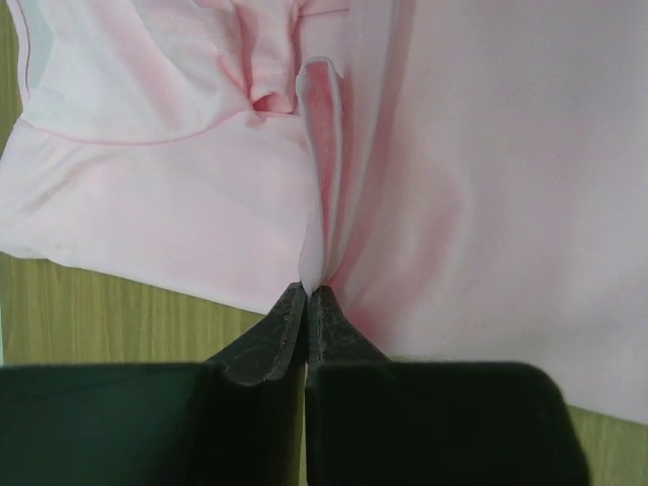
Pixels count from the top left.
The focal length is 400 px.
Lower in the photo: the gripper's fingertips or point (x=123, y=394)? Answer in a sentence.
Point (x=123, y=394) is lower in the photo.
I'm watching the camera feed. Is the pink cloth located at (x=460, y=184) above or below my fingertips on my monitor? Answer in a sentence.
In the picture, the pink cloth located at (x=460, y=184) is above the fingertips.
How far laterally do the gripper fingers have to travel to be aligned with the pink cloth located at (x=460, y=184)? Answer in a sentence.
To line the gripper up with the pink cloth located at (x=460, y=184), it needs to move 62 millimetres right.
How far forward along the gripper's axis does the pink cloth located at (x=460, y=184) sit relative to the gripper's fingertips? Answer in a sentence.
Along where the gripper points, the separation between its tips and the pink cloth located at (x=460, y=184) is 44 millimetres.
